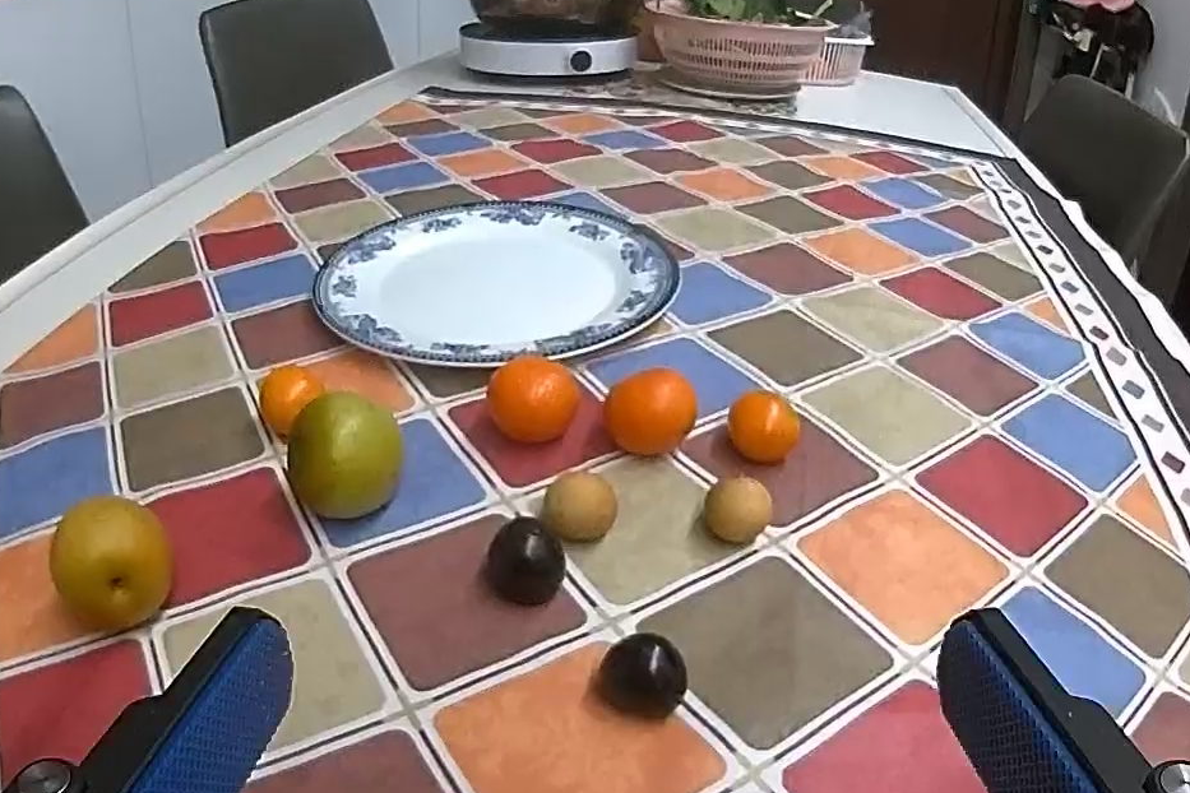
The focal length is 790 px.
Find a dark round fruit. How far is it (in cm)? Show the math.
Pixel: (528, 562)
Endpoints: (495, 534), (555, 594)
Size in pixels = sqrt((555 - 495)**2 + (594 - 534)**2) = 85 px
Actual size ~ 2.9 cm
Distance from the camera = focal length * actual size / size in pixels = 790 * 2.9 / 85 = 27.0 cm
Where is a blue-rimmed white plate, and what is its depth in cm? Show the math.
Pixel: (478, 281)
Endpoints: (315, 309), (673, 258)
Size in pixels = sqrt((673 - 315)**2 + (309 - 258)**2) = 362 px
Actual size ~ 21.6 cm
Distance from the camera = focal length * actual size / size in pixels = 790 * 21.6 / 362 = 47.1 cm
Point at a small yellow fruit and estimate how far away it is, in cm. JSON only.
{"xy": [578, 511], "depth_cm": 28.6}
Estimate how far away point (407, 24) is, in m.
2.01
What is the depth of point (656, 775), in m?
0.21
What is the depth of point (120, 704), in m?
0.21
